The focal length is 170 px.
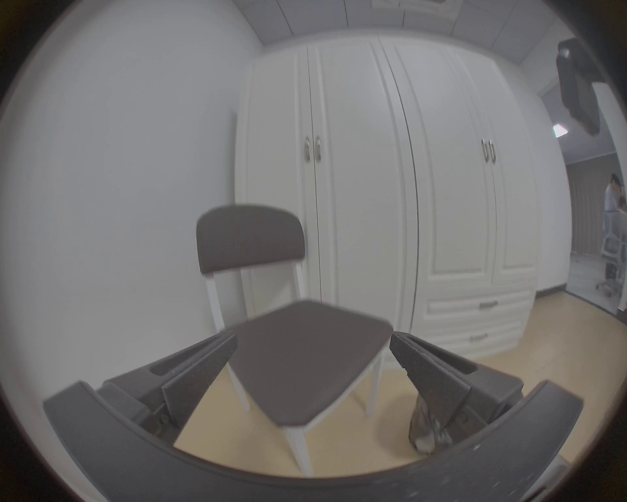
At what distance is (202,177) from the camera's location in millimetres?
740

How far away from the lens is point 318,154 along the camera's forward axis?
0.638 m

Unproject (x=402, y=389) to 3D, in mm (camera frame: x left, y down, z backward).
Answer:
(-400, 617, -565)

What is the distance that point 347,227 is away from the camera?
65.7 cm

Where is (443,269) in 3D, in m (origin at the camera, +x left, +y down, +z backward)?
(-0.538, 0.072, -0.586)

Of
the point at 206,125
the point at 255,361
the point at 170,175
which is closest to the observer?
the point at 255,361

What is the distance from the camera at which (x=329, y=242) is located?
68.1 centimetres

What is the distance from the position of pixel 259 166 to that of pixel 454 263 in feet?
3.102

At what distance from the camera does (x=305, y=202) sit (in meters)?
0.680

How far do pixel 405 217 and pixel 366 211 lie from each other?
0.509 feet

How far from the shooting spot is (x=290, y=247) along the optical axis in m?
0.625

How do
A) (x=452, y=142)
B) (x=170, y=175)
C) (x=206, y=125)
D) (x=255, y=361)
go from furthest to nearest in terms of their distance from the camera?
(x=206, y=125) > (x=170, y=175) > (x=452, y=142) > (x=255, y=361)

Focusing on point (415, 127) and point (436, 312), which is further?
point (436, 312)

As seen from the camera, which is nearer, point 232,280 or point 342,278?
point 342,278

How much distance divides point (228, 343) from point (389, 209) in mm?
665

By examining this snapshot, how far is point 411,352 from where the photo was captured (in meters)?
0.069

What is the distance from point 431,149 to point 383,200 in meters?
0.310

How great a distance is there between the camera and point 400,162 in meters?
0.571

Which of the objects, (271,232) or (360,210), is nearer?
(271,232)

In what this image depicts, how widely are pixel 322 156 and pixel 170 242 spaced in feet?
2.444

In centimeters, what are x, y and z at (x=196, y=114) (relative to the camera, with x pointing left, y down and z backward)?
(62.4, -73.2, -63.0)

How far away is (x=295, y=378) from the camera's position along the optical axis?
10.36 inches

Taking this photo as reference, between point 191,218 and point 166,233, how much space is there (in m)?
0.155
